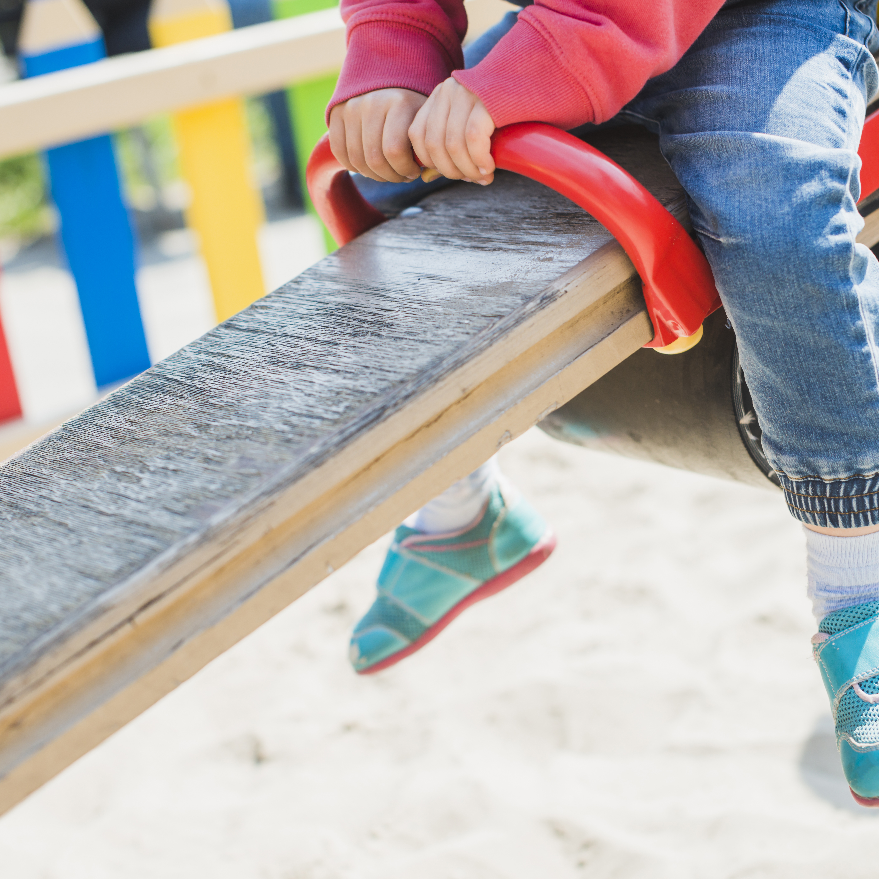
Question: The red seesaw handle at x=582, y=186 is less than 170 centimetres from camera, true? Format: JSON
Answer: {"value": true}

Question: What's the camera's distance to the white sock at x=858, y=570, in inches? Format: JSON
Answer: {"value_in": 36.3}

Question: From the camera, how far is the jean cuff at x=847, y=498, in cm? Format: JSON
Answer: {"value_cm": 89.8}

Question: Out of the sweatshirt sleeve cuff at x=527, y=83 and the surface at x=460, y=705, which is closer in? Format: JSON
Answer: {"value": "sweatshirt sleeve cuff at x=527, y=83"}

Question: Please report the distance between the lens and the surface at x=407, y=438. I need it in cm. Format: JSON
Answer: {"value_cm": 84.6}

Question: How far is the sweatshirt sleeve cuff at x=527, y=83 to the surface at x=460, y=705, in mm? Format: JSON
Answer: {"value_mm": 579}

